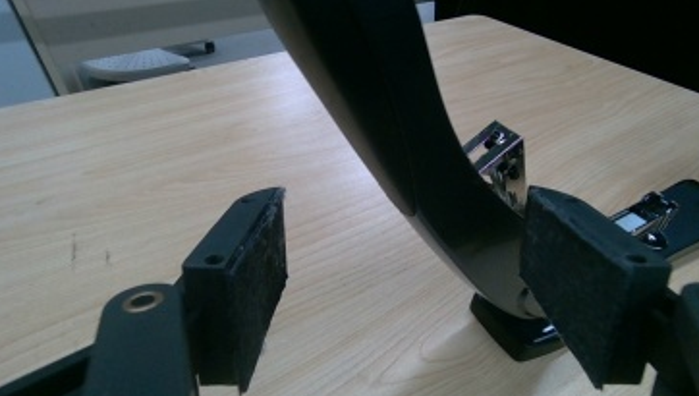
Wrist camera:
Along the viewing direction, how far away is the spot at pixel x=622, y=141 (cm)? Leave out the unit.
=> 40.2
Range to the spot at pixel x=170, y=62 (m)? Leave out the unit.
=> 1.823
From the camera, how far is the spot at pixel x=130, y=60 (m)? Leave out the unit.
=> 1.804
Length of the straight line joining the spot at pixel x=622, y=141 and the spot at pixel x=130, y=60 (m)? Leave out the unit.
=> 1.925
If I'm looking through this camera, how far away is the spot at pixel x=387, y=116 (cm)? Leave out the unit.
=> 11.3
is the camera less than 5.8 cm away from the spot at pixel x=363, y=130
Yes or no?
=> No
